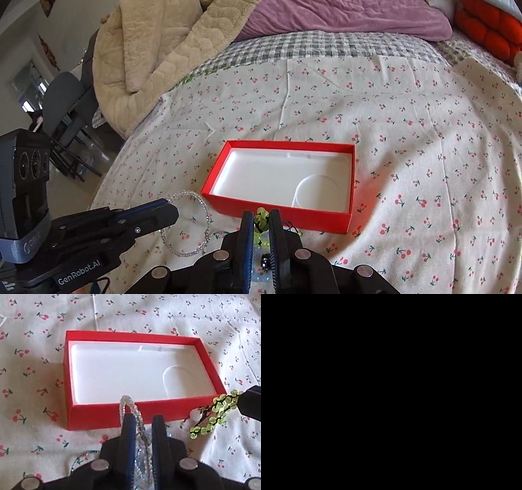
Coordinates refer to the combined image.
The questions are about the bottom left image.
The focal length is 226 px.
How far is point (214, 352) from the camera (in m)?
0.364
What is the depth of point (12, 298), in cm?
28.5
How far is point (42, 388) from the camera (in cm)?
23.2
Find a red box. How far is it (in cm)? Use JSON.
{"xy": [108, 415], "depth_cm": 21.4}
